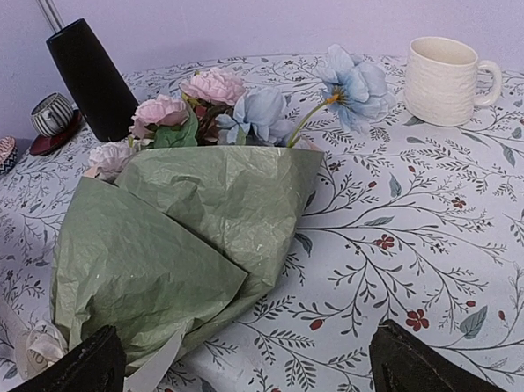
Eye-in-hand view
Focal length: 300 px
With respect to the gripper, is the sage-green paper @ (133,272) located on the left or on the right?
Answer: Left
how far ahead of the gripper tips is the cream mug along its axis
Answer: 22.6 centimeters
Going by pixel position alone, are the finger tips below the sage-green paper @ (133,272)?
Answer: Yes
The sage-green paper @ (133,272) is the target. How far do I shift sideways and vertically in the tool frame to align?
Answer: 7.6 centimeters left, then 4.5 centimeters down
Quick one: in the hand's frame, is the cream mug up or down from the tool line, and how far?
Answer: 10.1 centimeters up
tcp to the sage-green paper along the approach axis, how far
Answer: 8.7 centimeters
